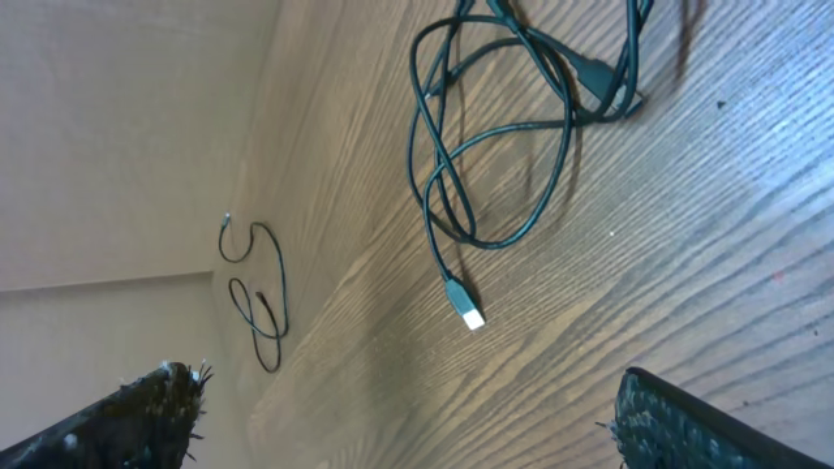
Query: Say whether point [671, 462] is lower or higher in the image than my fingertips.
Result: Lower.
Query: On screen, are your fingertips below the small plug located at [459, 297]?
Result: Yes.
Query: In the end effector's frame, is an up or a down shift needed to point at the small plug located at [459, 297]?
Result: Down.
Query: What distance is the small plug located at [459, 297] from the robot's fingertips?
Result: 225 mm.
